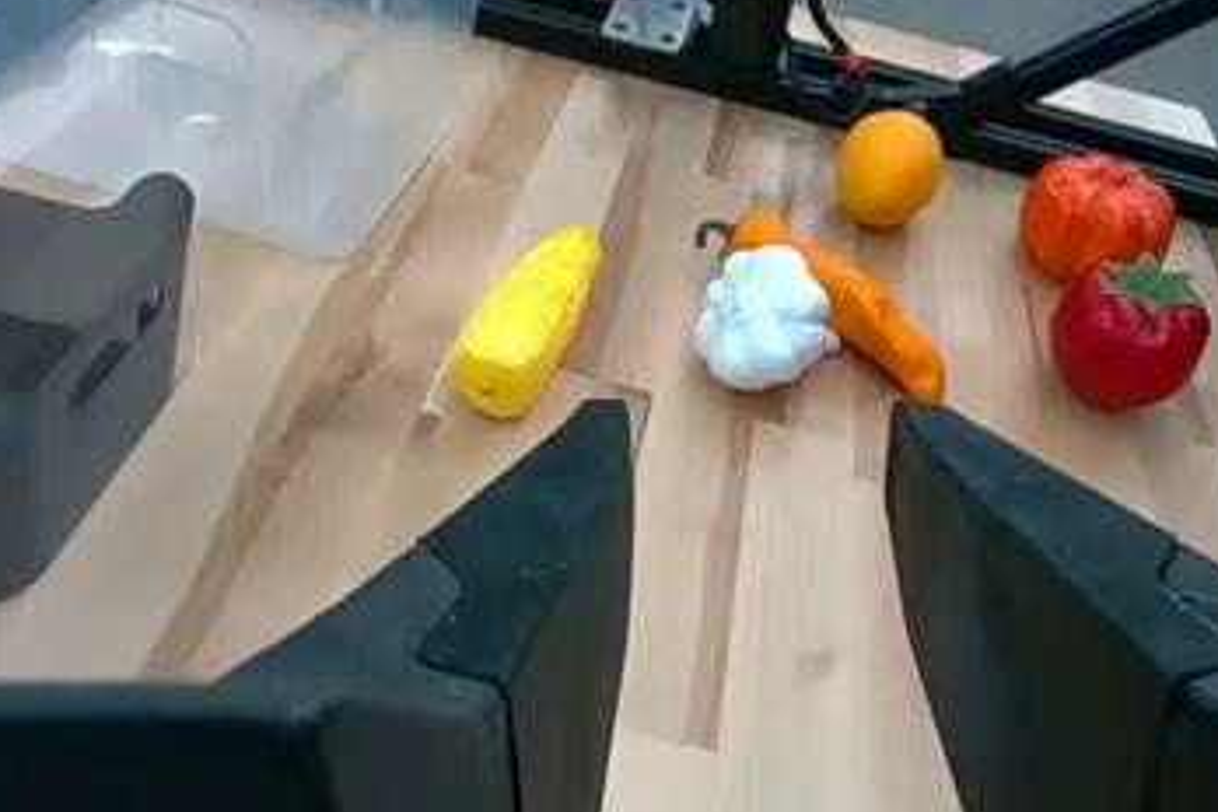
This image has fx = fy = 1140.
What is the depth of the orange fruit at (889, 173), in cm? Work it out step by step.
Actual span ≈ 6.3 cm
Edge pixels: (889, 110), (889, 225)
Apparent span = 225 - 110 = 115 px
Depth = focal length × actual span / apparent span = 1140 × 6.3 / 115 = 62.5 cm
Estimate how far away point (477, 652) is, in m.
0.061
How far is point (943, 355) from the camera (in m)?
0.543
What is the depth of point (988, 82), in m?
0.696
